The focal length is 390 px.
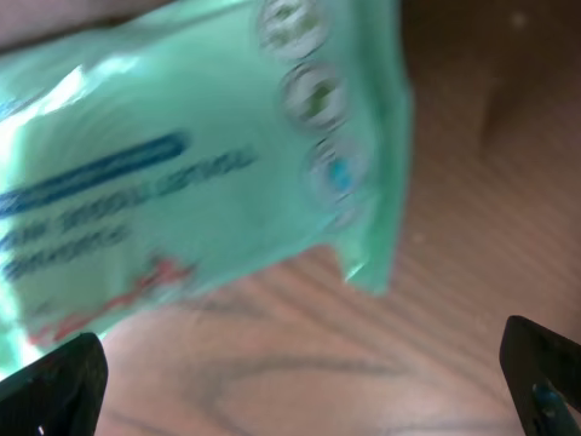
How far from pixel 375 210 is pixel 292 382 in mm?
85

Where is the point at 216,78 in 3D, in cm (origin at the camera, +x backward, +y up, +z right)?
(-10.5, 3.8, -2.0)

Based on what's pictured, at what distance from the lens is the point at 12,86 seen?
9.8cm

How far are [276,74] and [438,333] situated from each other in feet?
0.430

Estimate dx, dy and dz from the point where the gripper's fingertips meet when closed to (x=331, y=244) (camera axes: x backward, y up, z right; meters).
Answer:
(-0.044, 0.025, 0.014)

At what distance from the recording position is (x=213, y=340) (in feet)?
0.490

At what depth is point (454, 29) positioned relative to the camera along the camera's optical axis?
0.373 ft

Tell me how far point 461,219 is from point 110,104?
0.123 m

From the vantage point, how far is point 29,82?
98mm

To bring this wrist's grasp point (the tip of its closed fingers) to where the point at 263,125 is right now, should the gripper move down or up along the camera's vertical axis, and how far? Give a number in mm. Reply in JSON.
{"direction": "up", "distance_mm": 61}

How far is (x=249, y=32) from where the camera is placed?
0.335 feet

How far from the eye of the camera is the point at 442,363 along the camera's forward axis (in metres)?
0.183

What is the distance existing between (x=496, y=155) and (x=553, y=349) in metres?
0.079

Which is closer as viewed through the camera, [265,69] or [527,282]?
[265,69]

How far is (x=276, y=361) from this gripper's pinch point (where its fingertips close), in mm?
71

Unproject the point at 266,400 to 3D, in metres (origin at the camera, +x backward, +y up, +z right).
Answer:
(-0.170, -0.079, -0.010)

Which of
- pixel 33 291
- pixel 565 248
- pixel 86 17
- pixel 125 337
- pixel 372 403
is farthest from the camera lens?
pixel 372 403

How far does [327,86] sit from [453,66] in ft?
0.132

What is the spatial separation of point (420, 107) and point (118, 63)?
8.8cm

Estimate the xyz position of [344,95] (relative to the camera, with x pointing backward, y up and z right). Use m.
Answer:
(-0.115, 0.036, 0.016)

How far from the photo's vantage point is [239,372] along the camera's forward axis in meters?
0.160

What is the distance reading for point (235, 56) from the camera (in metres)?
0.104

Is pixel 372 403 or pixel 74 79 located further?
pixel 372 403

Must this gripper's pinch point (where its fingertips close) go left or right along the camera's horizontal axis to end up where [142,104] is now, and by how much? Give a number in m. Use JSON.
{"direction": "left", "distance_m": 0.040}

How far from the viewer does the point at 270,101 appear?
11.1 centimetres

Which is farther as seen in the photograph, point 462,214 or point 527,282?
point 527,282

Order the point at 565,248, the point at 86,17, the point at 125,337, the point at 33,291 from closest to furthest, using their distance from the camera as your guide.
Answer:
the point at 86,17 → the point at 33,291 → the point at 125,337 → the point at 565,248
